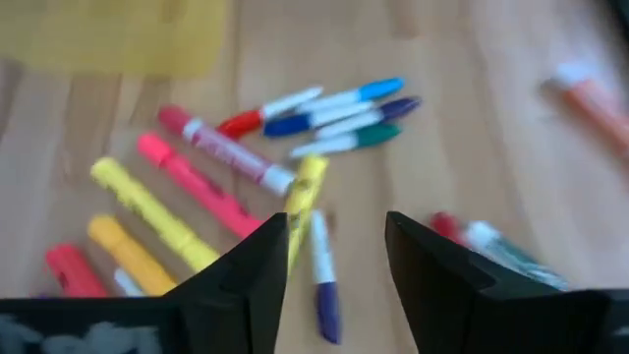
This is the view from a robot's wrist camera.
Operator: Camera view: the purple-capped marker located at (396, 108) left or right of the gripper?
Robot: Right
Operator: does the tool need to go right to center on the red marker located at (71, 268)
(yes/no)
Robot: No
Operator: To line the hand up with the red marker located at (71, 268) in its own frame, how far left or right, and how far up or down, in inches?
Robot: Left by 6.5 inches; down by 2.8 inches
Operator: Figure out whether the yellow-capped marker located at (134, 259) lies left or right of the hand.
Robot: Left
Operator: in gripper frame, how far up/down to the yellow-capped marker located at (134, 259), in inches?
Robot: Down by 2.7 inches
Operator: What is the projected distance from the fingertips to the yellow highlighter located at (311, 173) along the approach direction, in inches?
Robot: 4.6 inches
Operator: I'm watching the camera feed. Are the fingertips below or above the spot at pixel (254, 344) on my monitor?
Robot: Above
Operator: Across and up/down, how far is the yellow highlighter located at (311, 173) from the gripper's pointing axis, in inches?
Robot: Left by 0.4 inches; down by 0.9 inches
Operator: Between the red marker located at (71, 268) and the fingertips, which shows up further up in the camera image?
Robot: The fingertips
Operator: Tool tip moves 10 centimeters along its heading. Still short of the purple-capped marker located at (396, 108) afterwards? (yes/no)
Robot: Yes
